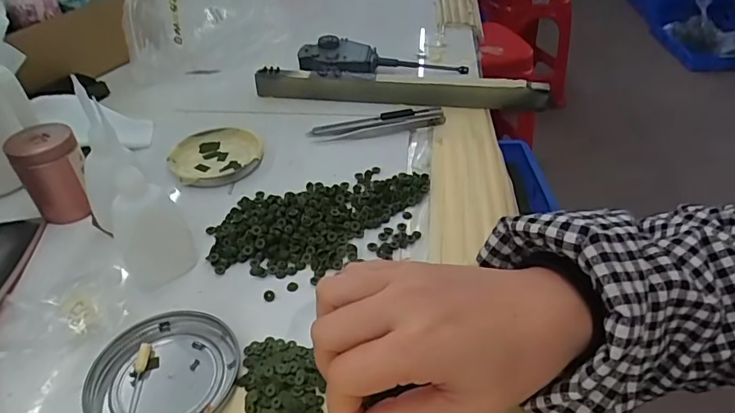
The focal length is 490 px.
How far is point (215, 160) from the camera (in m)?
0.43
